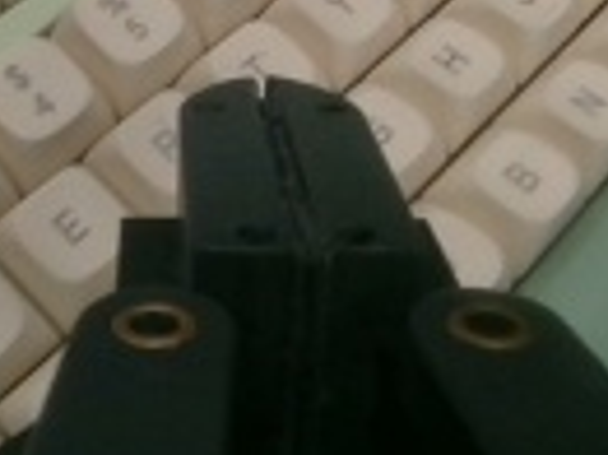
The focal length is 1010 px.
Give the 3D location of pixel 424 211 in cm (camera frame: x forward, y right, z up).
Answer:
(14.6, 1.6, 0.3)

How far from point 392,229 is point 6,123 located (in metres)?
0.073

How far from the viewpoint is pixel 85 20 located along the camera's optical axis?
14.3 centimetres

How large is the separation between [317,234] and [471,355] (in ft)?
0.051

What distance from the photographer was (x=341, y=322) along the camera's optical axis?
7.8 centimetres

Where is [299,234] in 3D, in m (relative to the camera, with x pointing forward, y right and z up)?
(0.079, -0.001, 0.000)

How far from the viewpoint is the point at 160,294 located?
0.237 ft

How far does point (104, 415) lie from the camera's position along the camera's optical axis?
0.061 meters

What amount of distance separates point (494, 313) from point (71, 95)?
83 mm

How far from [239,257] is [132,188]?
0.066 meters

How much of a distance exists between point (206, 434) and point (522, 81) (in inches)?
4.64

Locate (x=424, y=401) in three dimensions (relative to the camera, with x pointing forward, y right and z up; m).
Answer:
(0.069, 0.007, -0.011)

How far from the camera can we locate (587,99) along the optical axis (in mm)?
160

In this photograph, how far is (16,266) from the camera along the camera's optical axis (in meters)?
0.131

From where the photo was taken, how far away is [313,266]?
0.251ft

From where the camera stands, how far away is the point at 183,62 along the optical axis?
152 mm

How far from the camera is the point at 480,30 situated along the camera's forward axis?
165mm

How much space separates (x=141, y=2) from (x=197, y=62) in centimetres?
1.2
